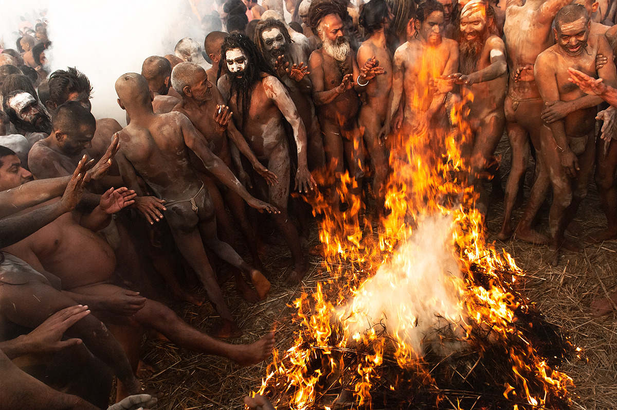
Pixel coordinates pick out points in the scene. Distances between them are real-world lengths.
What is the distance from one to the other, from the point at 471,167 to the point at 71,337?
4525 mm

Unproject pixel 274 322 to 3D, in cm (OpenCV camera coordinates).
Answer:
(-37, 128, 417)

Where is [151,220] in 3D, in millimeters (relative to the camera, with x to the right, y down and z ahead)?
(-1474, 150, 3607)

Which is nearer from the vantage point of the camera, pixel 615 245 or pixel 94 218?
pixel 94 218

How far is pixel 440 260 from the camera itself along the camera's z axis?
3496 millimetres

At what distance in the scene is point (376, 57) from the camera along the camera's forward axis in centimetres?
473

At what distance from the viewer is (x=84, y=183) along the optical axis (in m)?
3.08

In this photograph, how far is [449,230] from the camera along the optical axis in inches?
155

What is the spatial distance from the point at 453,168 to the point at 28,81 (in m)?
6.15

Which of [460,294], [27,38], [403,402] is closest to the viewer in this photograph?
[403,402]

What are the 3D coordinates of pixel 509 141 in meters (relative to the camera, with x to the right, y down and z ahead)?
(2.44, -0.77, 4.67)

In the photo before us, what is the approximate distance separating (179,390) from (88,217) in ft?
6.07

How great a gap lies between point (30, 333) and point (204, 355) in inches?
68.5

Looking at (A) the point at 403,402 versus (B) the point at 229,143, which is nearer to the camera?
(A) the point at 403,402

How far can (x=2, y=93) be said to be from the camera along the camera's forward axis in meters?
5.45

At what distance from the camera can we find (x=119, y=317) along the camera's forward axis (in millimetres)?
3473

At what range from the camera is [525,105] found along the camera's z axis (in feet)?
13.9

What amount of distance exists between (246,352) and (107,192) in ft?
6.26

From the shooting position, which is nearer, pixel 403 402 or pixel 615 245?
pixel 403 402

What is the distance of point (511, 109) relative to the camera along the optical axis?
439 centimetres

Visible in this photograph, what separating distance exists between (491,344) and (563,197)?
215cm

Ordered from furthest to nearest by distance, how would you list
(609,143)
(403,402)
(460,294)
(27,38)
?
(27,38)
(609,143)
(460,294)
(403,402)

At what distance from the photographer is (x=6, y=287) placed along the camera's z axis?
8.86 ft
